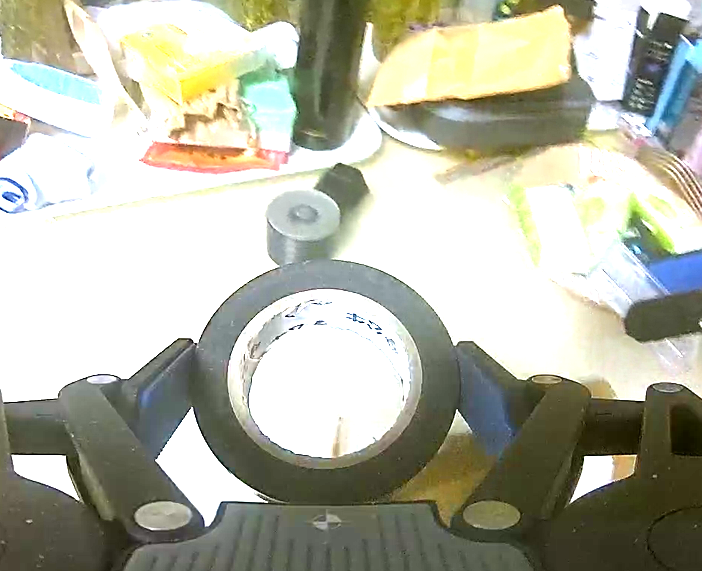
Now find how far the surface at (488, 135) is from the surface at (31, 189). Around 43.1 centimetres.
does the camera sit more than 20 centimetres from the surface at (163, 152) Yes
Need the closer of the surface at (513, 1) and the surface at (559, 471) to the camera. The nearer one is the surface at (559, 471).
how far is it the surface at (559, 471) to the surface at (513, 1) Roughly 71.8 centimetres.
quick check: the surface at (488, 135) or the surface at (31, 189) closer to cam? The surface at (31, 189) is closest.
